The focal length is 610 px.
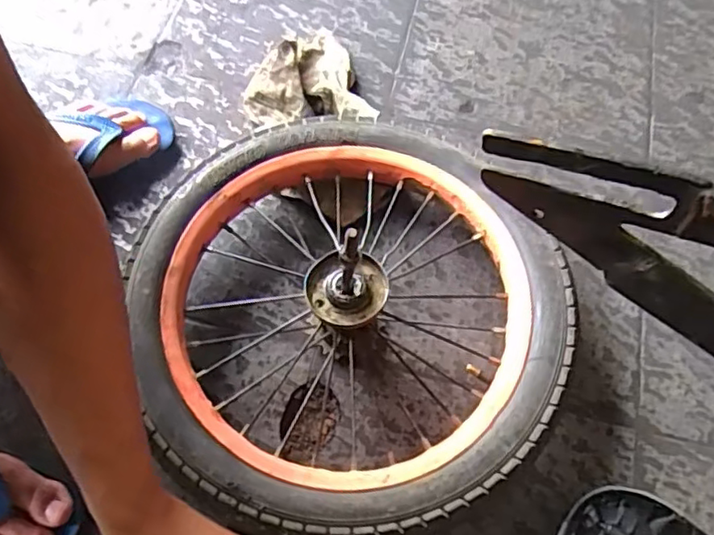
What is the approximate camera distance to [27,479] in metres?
0.48

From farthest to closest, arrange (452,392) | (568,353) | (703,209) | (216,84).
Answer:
(216,84) → (452,392) → (568,353) → (703,209)

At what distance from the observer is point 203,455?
0.45 metres

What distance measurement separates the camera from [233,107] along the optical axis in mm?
702

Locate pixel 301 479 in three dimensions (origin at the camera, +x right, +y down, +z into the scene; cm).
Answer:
(-4.3, 16.1, 45.7)

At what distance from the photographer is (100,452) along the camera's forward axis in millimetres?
352

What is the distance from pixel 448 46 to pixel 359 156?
25.7 cm

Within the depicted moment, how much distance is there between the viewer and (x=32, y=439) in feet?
1.72

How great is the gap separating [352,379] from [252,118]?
0.32 metres

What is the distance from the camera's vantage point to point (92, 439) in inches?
13.83

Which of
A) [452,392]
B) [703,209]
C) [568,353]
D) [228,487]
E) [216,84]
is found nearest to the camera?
[703,209]

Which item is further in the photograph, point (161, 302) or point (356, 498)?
point (161, 302)

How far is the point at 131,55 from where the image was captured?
74.0 centimetres

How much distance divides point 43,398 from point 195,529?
123mm

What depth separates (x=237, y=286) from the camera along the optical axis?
0.60 metres

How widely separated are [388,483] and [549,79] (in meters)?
0.52

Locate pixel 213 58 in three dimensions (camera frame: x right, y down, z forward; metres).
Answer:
(-0.174, -0.253, 0.735)

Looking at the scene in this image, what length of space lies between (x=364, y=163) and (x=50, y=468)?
1.296 feet

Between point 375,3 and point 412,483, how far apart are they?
598 mm

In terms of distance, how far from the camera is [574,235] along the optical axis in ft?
0.71

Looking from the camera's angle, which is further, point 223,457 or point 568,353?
point 568,353

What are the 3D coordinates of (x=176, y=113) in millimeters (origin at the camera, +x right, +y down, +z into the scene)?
(-208, -177, 693)

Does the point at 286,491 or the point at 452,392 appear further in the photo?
the point at 452,392
